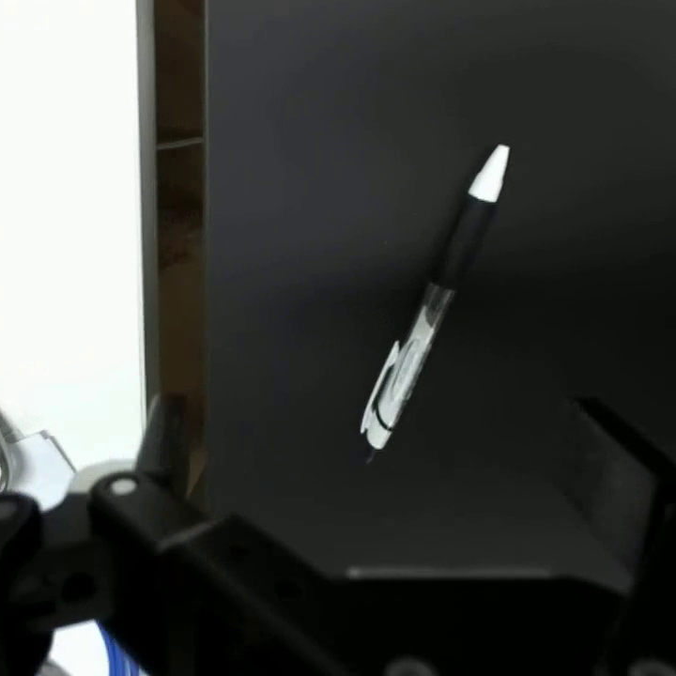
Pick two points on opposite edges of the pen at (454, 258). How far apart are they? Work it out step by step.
Real span ≈ 12.9 cm
Endpoints: (367, 441), (508, 148)
Span in the image = √((508 - 367)² + (441 - 148)²) = 325 px
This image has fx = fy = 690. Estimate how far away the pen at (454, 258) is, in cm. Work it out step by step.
Distance = focal length · real span / span in the image = 690 · 12.9 / 325 = 27.4 cm
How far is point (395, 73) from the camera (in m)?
0.244
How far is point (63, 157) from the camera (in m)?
0.310
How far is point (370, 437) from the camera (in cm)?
29.5
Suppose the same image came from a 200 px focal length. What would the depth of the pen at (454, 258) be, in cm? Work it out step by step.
Distance = focal length · real span / span in the image = 200 · 12.9 / 325 = 7.9 cm
